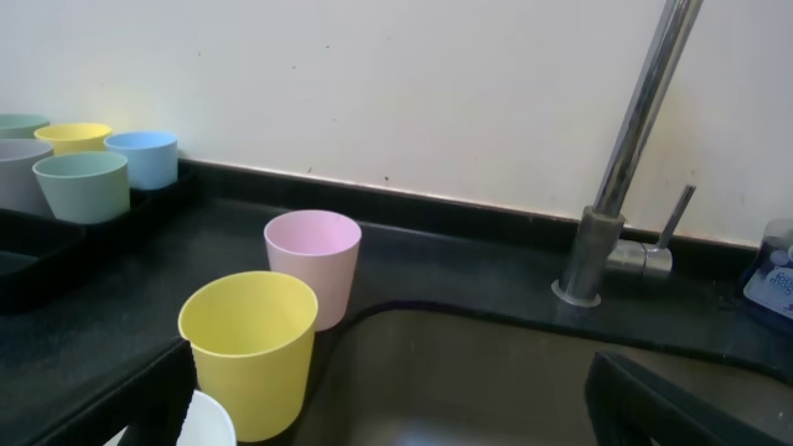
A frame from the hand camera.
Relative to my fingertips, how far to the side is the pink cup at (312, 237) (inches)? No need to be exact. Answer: 3 left
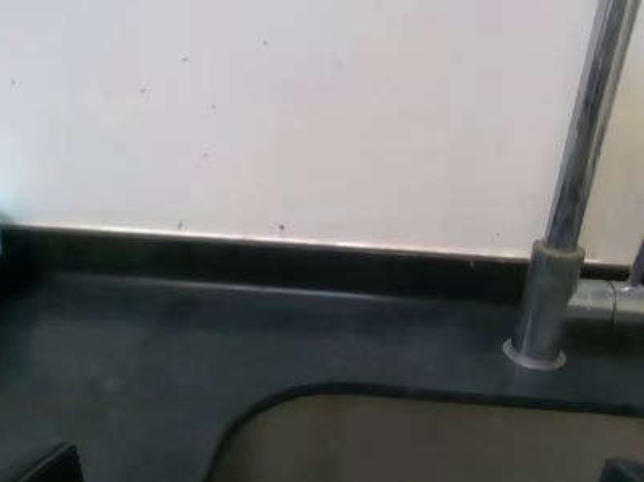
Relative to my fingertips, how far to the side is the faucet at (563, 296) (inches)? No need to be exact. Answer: 6 right
